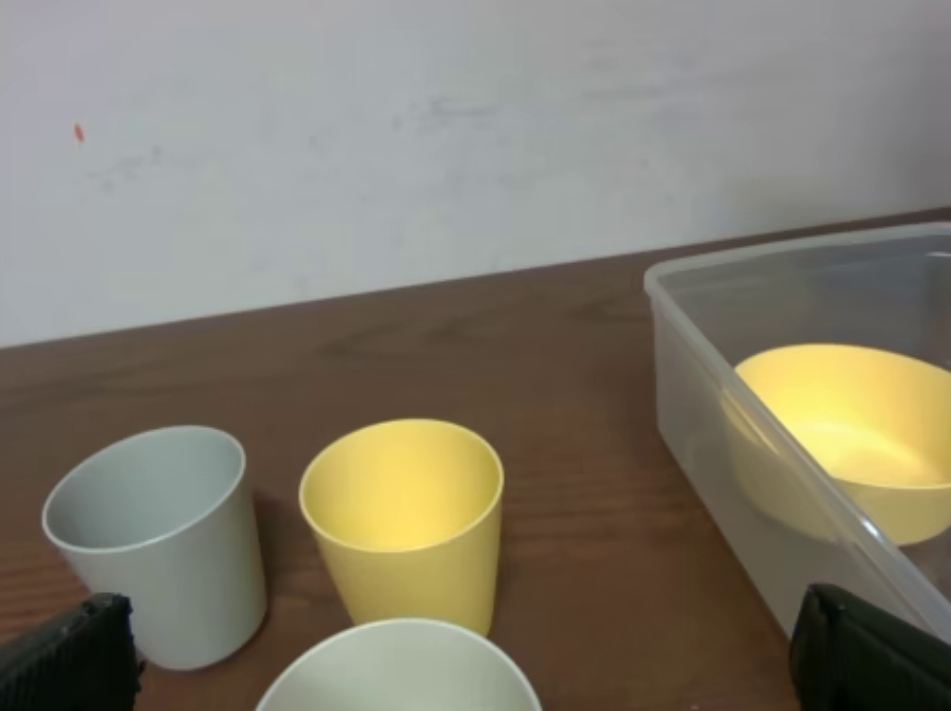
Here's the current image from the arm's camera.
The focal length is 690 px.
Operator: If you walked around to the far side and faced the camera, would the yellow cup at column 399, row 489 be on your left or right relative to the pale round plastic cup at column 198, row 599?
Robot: left
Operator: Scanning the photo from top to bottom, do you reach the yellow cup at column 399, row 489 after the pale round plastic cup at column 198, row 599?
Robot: no
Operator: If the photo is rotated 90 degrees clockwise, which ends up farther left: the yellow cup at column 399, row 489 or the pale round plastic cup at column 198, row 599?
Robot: the pale round plastic cup
